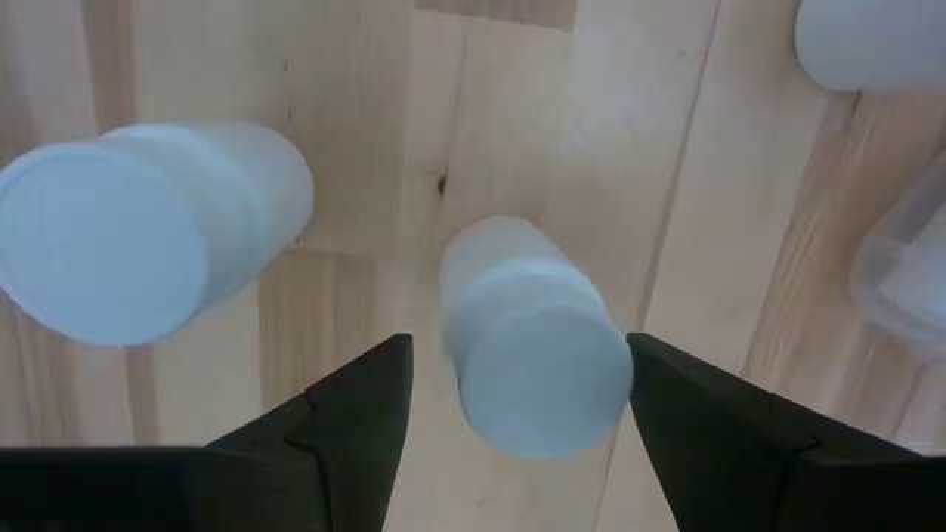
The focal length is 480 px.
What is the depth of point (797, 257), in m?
0.170
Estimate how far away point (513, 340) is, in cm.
9.2
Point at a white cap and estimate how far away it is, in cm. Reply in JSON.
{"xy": [104, 246], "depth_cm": 7.9}
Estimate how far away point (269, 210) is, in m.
0.108
